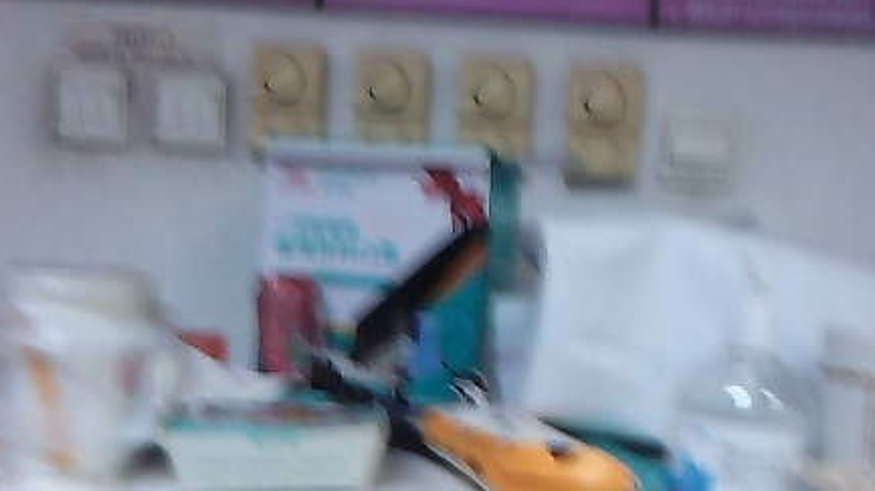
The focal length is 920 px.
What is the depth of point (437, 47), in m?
1.081
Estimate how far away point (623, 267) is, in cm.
68.2
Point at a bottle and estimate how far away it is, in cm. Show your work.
Pixel: (744, 411)
Edge pixels: (686, 388), (808, 406)
Size in the image = √((808 - 686)² + (406 - 388)²) = 123 px
True size ≈ 7.2 cm
Distance = focal length · true size / size in the image = 920 · 7.2 / 123 = 53.9 cm
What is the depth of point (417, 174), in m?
0.913
